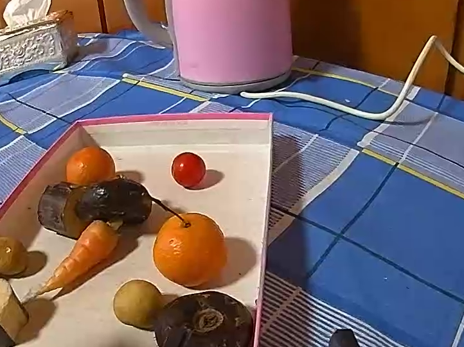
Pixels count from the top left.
### Estimate the camera's range to the orange at (191, 244). Reply in plain English.
Somewhere near 20.2 centimeters.

### Is the small yellow fruit at (138, 299) or is the cherry tomato the farther one from the camera? Reply in plain English.
Looks like the cherry tomato.

### To grasp the orange at (191, 244), what opening width is needed? Reply in plain English.
Close to 3.9 centimeters.

